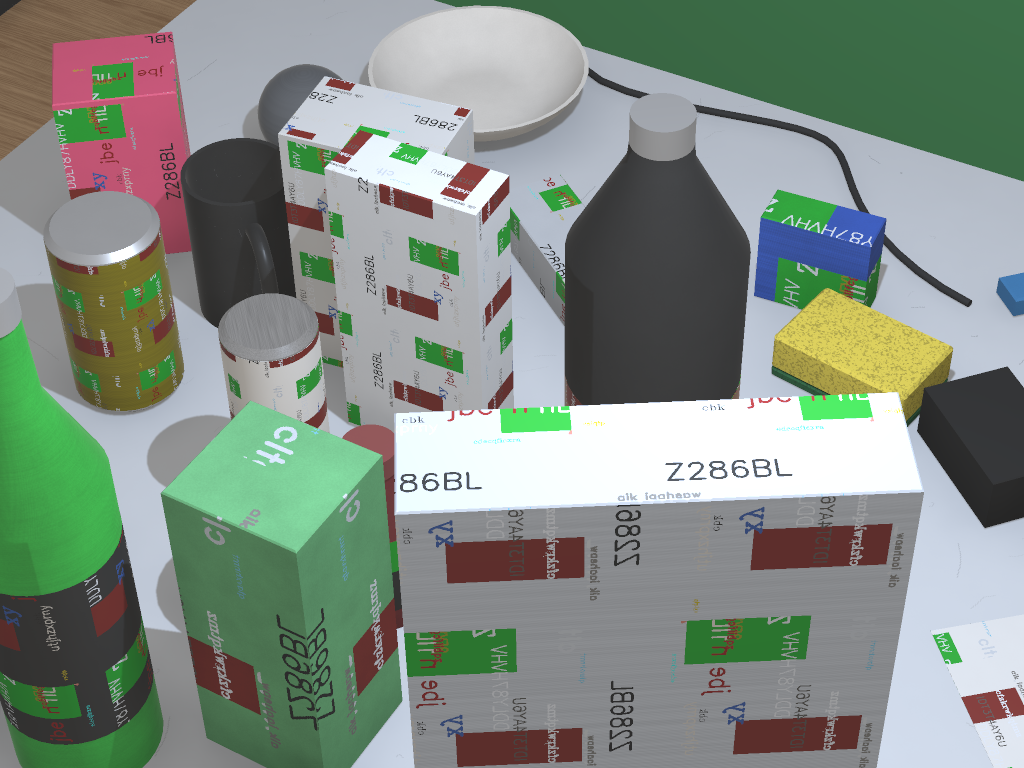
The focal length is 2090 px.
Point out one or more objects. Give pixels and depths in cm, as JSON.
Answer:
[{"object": "can", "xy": [115, 300], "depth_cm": 118.4}, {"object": "mug", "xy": [237, 232], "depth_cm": 124.2}]

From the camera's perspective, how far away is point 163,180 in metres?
1.315

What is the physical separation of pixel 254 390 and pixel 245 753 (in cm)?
18.9

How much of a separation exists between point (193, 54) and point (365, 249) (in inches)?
17.77

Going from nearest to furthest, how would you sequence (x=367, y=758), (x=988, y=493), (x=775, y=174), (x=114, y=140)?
(x=367, y=758), (x=988, y=493), (x=114, y=140), (x=775, y=174)

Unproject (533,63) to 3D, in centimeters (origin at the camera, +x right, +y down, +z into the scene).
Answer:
(1.5, -22.9, 149.0)

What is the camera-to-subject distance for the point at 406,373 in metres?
1.182

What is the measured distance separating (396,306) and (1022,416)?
0.360 meters

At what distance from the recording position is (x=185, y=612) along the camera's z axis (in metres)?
1.001

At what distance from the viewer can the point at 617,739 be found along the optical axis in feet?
2.959

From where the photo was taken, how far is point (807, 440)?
82.4 centimetres

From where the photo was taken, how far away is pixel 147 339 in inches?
47.75

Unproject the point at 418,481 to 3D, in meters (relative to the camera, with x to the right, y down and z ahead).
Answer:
(-0.036, 0.038, 0.811)

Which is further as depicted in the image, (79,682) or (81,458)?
(79,682)

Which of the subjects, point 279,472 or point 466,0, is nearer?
point 279,472

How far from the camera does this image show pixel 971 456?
3.814 ft

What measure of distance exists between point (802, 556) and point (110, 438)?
539 mm

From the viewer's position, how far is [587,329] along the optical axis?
98.6cm
